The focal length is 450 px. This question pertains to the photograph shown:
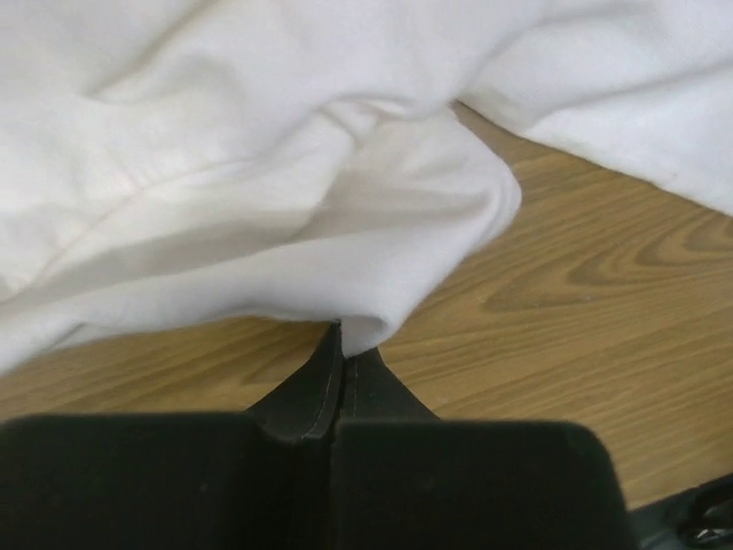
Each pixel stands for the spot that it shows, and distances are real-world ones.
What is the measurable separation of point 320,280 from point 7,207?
0.264ft

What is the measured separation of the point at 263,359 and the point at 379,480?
0.427 ft

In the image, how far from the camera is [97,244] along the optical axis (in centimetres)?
12.0

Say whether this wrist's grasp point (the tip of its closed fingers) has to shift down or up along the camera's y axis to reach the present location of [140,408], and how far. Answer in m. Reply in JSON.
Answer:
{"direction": "down", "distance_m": 0.025}

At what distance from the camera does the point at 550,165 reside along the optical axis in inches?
5.74

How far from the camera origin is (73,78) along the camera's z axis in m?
0.102

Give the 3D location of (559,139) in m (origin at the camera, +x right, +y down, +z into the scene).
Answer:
(0.058, -0.044, 0.137)

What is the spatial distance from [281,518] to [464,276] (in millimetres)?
119

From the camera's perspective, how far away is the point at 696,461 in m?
0.263

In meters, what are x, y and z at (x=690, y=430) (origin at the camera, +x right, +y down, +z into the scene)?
(0.177, 0.083, 0.245)

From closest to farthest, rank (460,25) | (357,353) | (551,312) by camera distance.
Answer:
(460,25) < (357,353) < (551,312)

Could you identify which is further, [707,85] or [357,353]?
[707,85]

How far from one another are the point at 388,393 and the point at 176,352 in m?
0.088

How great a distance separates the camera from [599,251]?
168mm

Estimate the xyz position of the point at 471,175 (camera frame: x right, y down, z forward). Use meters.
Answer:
(0.027, -0.028, 0.118)

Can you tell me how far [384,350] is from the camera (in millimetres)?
165

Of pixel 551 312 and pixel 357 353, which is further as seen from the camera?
pixel 551 312

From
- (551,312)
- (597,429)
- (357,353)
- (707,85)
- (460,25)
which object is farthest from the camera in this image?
(597,429)

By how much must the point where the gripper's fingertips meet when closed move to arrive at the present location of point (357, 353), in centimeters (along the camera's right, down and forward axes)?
(0.3, 0.0, -3.4)

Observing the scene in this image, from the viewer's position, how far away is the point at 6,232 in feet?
0.374

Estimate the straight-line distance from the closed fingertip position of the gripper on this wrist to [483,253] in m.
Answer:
0.054

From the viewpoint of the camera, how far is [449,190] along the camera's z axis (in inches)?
4.66

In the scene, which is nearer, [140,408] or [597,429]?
[140,408]

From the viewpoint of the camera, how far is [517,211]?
0.147m

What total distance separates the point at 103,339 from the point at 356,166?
0.094 meters

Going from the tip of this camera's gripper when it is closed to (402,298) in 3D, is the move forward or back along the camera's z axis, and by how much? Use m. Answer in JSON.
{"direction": "back", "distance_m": 0.031}

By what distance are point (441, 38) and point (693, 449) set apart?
0.281 meters
